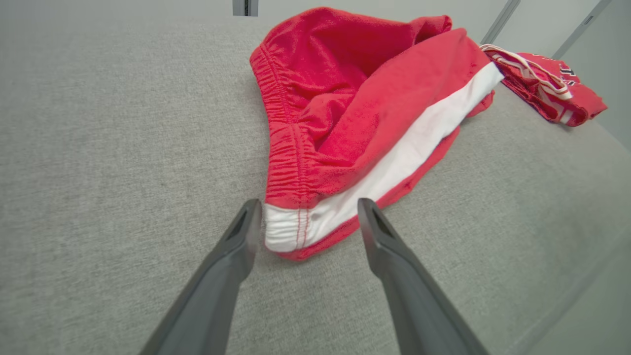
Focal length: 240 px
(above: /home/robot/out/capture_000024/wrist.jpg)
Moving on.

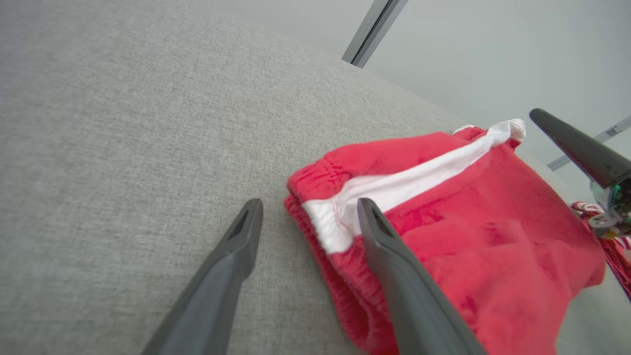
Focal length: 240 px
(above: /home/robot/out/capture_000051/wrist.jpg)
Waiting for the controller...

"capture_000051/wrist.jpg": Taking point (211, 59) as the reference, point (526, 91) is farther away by 56.5 centimeters.
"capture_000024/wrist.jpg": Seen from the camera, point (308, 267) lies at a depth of 14.0 centimeters.
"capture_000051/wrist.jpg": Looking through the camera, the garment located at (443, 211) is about 16.0 centimeters away.
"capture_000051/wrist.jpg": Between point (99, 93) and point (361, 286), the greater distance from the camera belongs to point (99, 93).
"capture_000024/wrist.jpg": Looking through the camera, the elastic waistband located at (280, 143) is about 12.7 centimeters away.
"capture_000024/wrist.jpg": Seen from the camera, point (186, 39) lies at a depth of 25.9 centimeters.
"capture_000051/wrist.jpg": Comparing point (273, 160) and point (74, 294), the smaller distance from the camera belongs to point (74, 294).
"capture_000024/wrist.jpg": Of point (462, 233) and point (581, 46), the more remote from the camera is point (581, 46).
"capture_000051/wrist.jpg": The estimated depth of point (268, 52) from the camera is 22.0 centimeters.
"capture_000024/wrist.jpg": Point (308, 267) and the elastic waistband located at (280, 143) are 7.2 centimeters apart.
